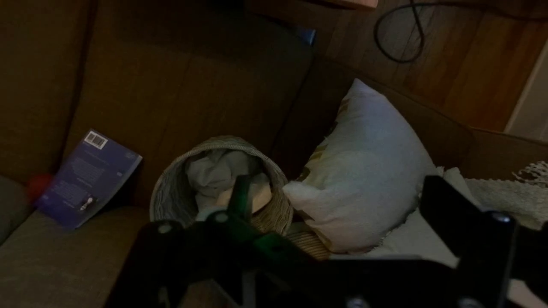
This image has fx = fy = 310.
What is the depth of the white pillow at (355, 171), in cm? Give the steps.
Actual size: about 24.5 cm
Opposite edges: (317, 147), (412, 209)
Apparent size = sqrt((412 - 317)^2 + (209 - 147)^2) = 113 px
Distance = focal length * actual size / apparent size = 310 * 24.5 / 113 = 67.2 cm
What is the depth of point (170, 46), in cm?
79.2
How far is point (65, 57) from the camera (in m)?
0.790
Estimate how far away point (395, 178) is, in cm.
66.0
